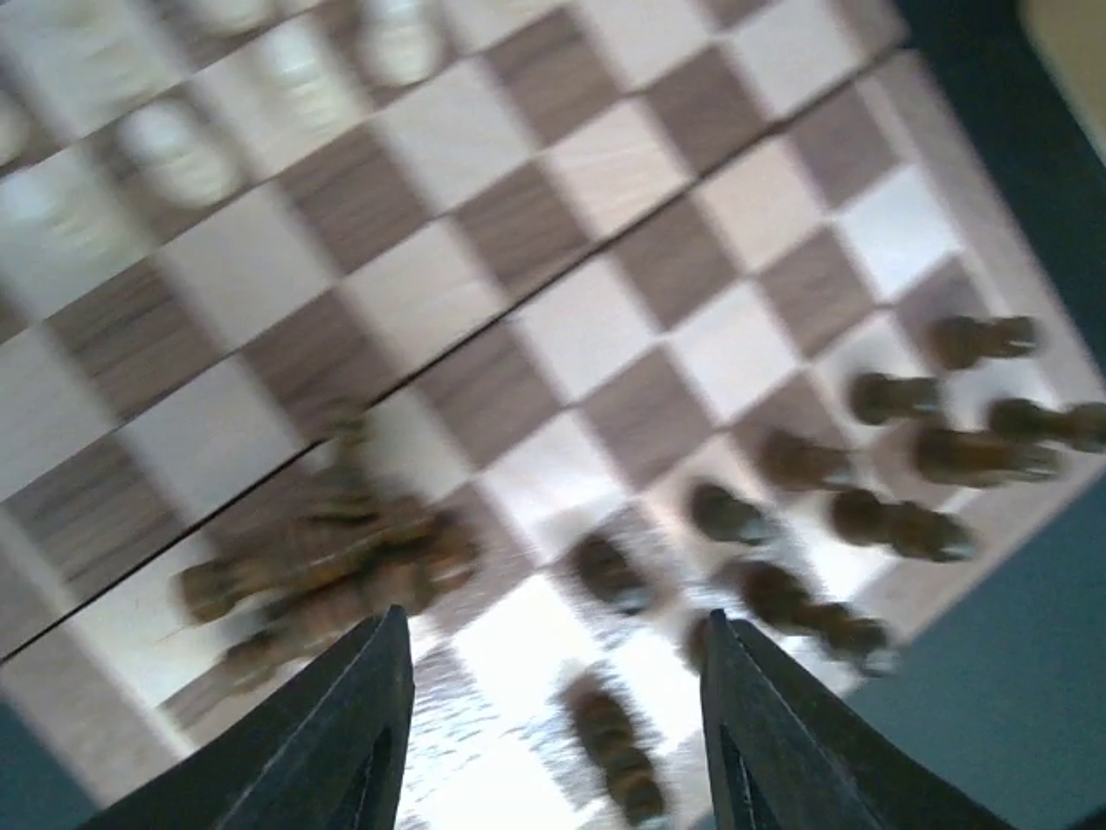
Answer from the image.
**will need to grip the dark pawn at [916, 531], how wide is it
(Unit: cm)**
about 1.3 centimeters

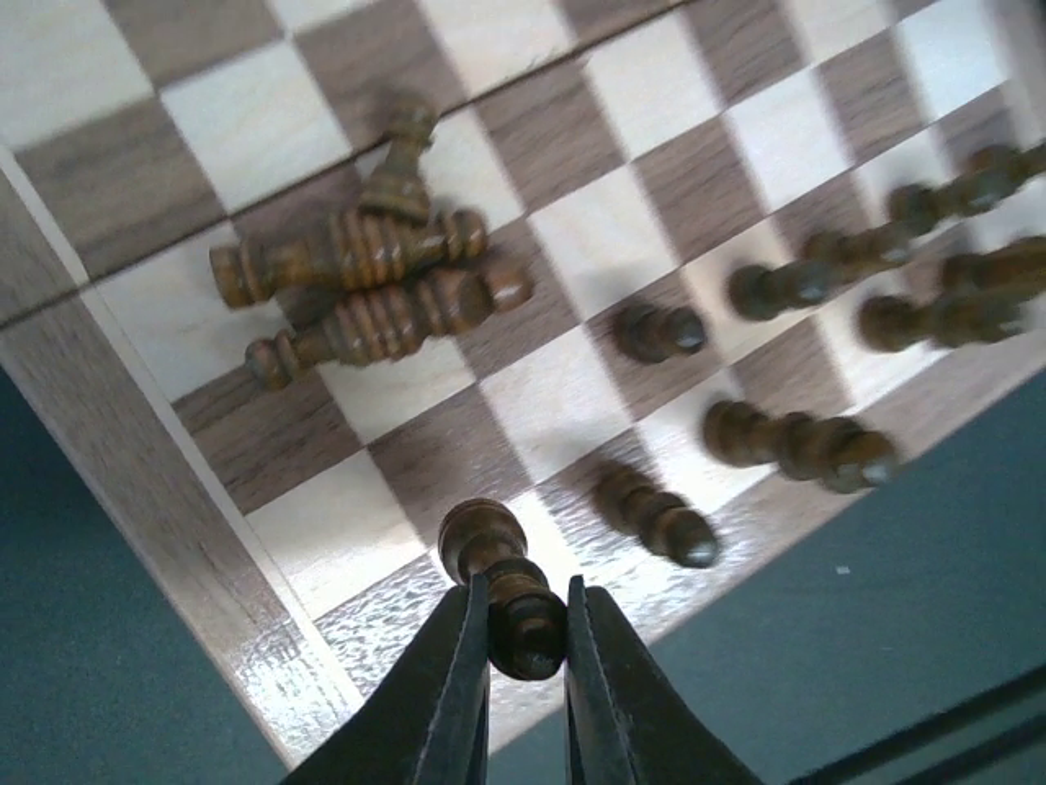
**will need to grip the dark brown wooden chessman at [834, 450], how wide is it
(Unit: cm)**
about 1.4 centimeters

